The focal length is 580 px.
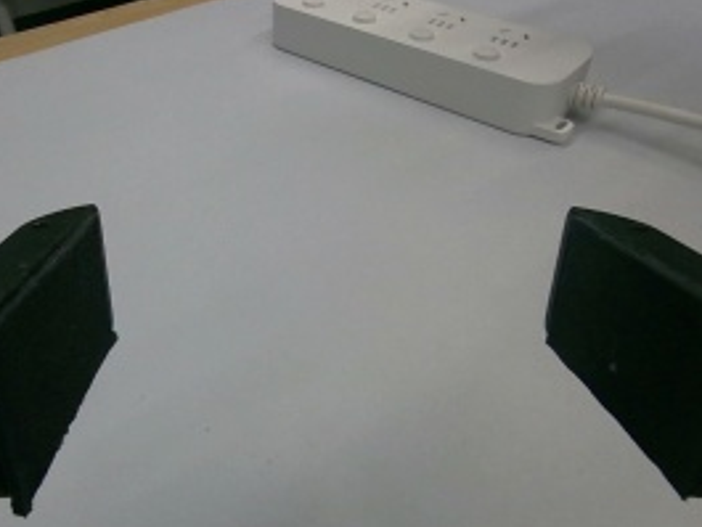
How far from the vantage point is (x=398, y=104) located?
358 mm

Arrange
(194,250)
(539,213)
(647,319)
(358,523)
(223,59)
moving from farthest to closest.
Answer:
(223,59)
(539,213)
(194,250)
(358,523)
(647,319)

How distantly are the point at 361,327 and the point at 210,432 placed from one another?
0.236 feet

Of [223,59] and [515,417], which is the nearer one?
[515,417]

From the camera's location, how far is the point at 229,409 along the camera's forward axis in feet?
0.658

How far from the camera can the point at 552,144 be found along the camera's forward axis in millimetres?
330

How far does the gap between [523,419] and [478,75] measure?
0.664 feet

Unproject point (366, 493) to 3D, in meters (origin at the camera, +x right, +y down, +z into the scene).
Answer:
(0.005, 0.072, 0.182)

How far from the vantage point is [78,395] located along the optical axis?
0.281 ft

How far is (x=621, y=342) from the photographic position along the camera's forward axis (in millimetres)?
95

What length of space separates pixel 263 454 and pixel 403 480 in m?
0.046

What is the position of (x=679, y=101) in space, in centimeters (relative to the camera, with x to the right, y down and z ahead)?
(19.6, -9.7, 36.7)

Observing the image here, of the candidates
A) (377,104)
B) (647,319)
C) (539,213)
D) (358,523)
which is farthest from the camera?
(377,104)

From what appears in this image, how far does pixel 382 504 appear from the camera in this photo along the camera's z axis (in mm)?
179

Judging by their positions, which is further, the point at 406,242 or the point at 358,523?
the point at 406,242

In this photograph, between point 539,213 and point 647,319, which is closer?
point 647,319

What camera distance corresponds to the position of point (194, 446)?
0.190 meters

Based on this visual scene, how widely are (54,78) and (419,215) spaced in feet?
0.911

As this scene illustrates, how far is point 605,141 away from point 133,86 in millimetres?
291

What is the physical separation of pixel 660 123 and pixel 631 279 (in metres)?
0.303

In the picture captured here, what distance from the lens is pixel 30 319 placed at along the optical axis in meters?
0.071

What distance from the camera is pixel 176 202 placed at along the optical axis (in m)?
0.284

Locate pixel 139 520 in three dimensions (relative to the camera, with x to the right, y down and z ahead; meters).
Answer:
(-0.065, 0.079, 0.170)
